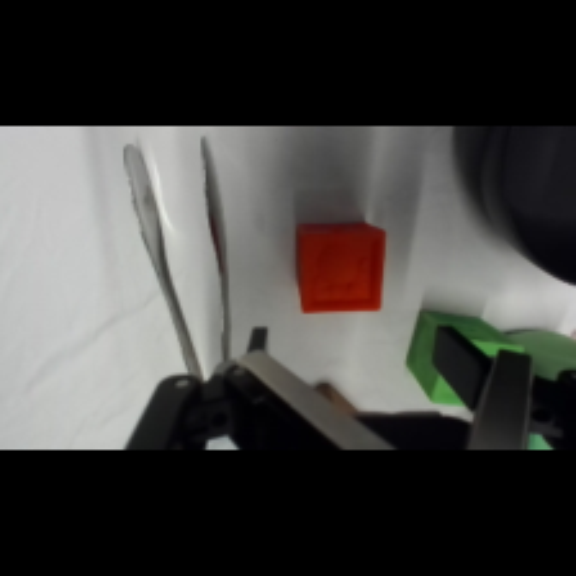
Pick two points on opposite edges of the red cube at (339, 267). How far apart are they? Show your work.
Real size ≈ 5.8 cm
Opposite edges: (297, 267), (381, 267)
Size in the image = 381 - 297 = 84 px
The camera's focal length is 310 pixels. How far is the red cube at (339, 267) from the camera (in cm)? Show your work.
Distance = focal length * real size / size in the image = 310 * 5.8 / 84 = 21.4 cm
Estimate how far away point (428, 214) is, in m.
0.248
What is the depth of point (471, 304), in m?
0.272
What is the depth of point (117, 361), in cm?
28.0
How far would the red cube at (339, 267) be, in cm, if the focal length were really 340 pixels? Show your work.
Distance = focal length * real size / size in the image = 340 * 5.8 / 84 = 23.5 cm
